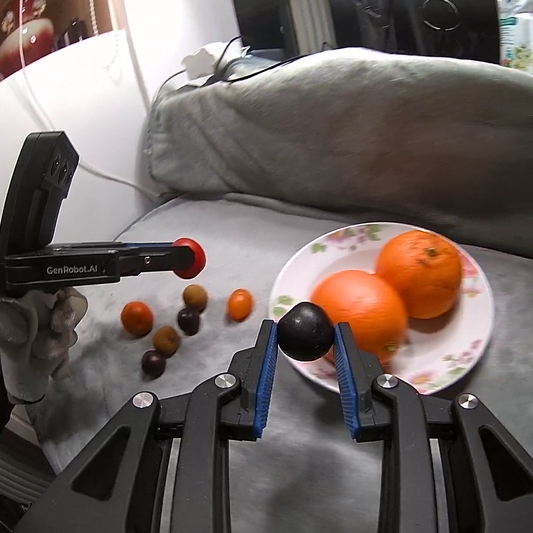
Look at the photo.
**Question:** Quick one: is the dark purple round fruit at pixel [306, 333] under 0.05 m wide? Answer yes or no.
**Answer:** Yes

**Question:** In this picture, how far from the camera is the dark purple round fruit at pixel [306, 333]?
**Answer:** 0.113 m

**Question:** Tell me the distance from the camera to the flowered plate.
**Answer:** 0.170 m

